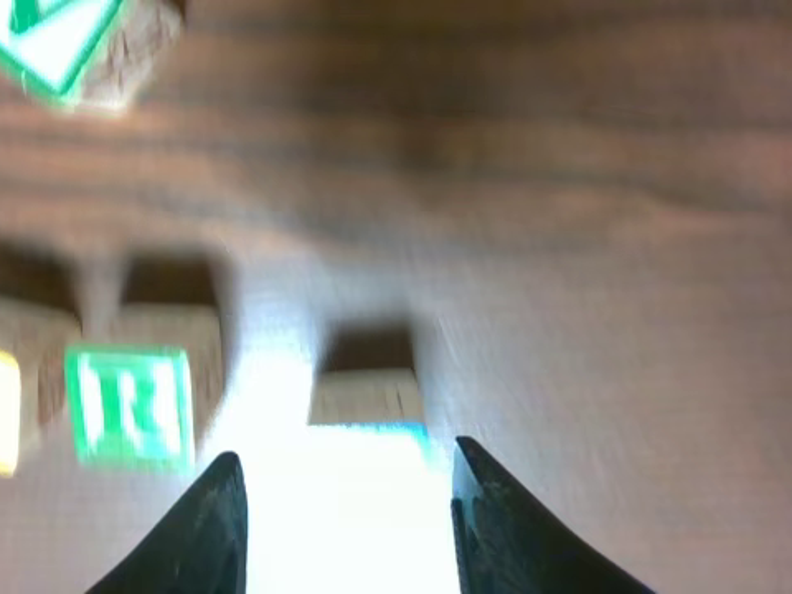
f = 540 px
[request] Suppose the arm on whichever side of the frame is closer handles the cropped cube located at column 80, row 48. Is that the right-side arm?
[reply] No
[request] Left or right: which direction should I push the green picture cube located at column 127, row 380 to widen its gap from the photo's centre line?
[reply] Left
